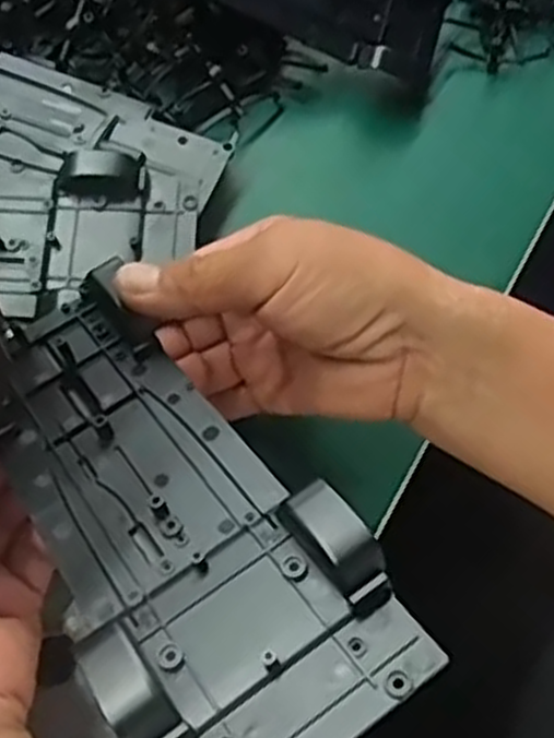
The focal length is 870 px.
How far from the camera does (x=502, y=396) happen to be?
30.0 centimetres

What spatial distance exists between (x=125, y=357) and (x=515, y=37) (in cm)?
32.8

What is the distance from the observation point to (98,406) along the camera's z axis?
0.992ft

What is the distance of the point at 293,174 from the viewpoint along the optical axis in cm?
45.5

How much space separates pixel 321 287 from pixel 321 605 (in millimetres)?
103

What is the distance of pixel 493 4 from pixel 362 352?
303 millimetres

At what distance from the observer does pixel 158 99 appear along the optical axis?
0.444 meters

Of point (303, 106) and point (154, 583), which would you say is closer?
point (154, 583)

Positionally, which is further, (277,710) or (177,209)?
(177,209)

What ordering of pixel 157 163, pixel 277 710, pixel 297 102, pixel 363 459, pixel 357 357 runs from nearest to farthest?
pixel 277 710
pixel 357 357
pixel 363 459
pixel 157 163
pixel 297 102

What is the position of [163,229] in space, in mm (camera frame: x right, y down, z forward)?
(-50, -62, 378)

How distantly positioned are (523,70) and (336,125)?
0.115 m

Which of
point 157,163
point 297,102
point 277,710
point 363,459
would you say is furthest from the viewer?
point 297,102

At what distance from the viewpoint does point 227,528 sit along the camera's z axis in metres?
0.259

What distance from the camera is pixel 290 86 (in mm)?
462

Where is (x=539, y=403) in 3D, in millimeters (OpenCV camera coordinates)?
(89, 11, 300)

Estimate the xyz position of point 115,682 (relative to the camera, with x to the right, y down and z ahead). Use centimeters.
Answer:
(-4.0, 7.7, 21.7)

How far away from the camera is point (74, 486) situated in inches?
10.96

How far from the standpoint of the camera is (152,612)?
0.242 metres

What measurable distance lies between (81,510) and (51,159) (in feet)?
0.637

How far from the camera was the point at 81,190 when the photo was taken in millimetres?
384

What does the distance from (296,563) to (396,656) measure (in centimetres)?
3.6

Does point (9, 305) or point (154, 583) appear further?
point (9, 305)
